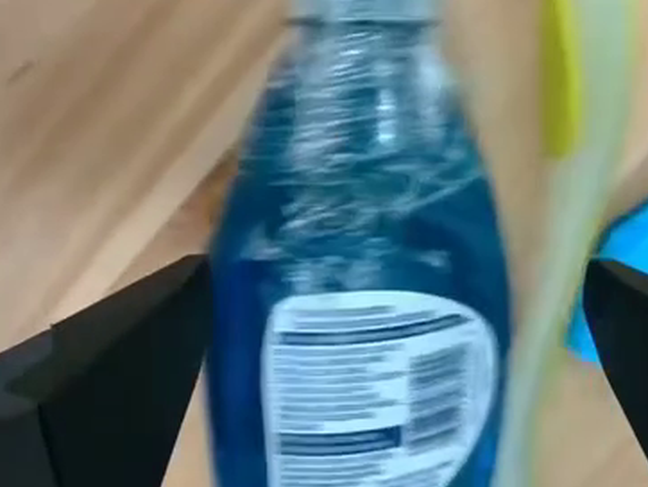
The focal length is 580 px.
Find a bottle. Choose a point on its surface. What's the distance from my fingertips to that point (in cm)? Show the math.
Where the fingertips would meet: pixel (410, 288), depth ≈ 11.0 cm
Bottle: pixel (362, 323), depth ≈ 10.3 cm
Ahead = object depth - fingertip depth = 10.3 - 11.0 = -0.7 cm
Right of the fingertips ≈ -0.9 cm
Down from the fingertips ≈ 0.5 cm
Distance = √(ahead² + right² + down²) = √((-0.7)² + (-0.9)² + 0.5²) = 1.2 cm
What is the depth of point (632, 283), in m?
0.094
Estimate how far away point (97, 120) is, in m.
0.130
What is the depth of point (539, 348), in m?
0.175
